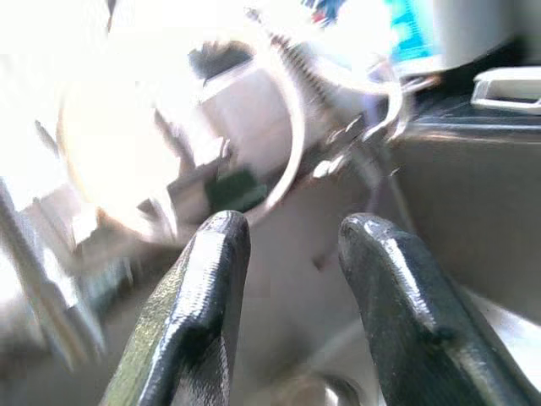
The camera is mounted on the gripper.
6 inches — is the point at (x=221, y=236) closer than that to the camera? Answer: Yes.
Where along the depth axis is the point at (x=203, y=360), counting from the camera? Roughly is fine. Tell me briefly. Answer: Approximately 2 inches.
Measured from the camera, is the point at (x=385, y=20) farther than the point at (x=73, y=128)? Answer: Yes.
Tell me how far it is between the point at (x=203, y=360) and the point at (x=354, y=281). Roughly is fine. Answer in a sentence. Answer: It's about 2 inches.
Camera-to-point at (x=354, y=281) range? Roughly is fine. Answer in a sentence. Answer: The depth is 4 inches.
